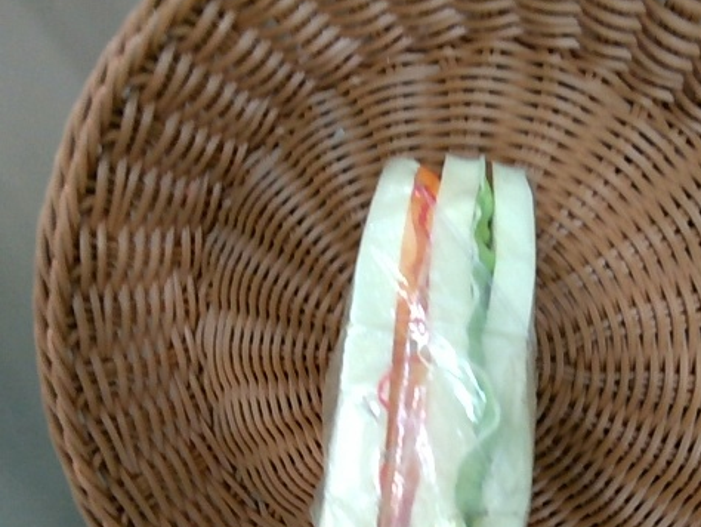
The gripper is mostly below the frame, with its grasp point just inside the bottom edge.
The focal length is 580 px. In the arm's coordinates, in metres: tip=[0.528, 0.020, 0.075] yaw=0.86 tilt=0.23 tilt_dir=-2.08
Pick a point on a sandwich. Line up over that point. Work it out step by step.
Sandwich: at (429, 437)
Going straight down, the gripper lands at: (375, 525)
Error right in the image ≈ 0.019 m
Error up in the image ≈ 0.035 m
Image right, in the arm's axes = (cos(yaw), sin(yaw)) = (cos(0.86), sin(0.86)) = (0.652, 0.758)
Image up, in the arm's axes = (-sin(yaw), cos(yaw)) = (-0.758, 0.652)
Move = error right × image right + error up × image up = 0.019 × (0.652, 0.758) + 0.035 × (-0.758, 0.652) = (-0.014, 0.037) m
Target = tip + move = (0.528, 0.020) + (-0.014, 0.037) = (0.514, 0.057) m
Length of the move = √((-0.014)² + 0.037²) = 0.040 m
Lined up to begin with (within 0.02 m)? 0.040 ≥ 0.02, so no
